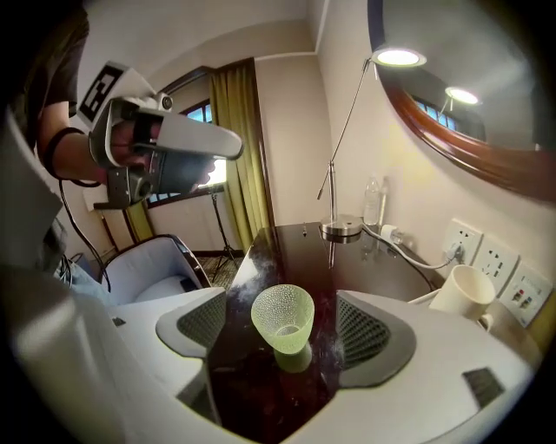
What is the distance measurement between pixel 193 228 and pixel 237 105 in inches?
64.65

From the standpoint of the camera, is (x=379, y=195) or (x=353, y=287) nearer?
(x=353, y=287)

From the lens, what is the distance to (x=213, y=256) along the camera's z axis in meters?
1.80

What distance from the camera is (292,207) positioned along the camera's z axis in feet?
3.97

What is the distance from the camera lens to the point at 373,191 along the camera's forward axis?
18.77 inches

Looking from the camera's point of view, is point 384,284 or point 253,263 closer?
point 384,284

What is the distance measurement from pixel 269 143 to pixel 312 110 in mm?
478

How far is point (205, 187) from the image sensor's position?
1.46 metres

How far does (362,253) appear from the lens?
361 millimetres

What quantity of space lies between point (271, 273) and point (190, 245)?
2.01 metres

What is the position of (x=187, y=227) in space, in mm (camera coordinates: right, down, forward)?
(-1376, 51, 1693)

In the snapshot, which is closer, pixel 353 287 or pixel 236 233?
pixel 353 287

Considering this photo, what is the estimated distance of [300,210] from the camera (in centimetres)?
121.2

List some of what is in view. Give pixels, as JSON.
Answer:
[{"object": "cup", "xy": [282, 317]}]

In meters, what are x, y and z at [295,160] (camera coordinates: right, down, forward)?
(0.135, -0.553, 1.066)

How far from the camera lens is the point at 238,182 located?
1259mm

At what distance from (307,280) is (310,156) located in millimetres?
1052

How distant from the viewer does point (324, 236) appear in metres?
0.51
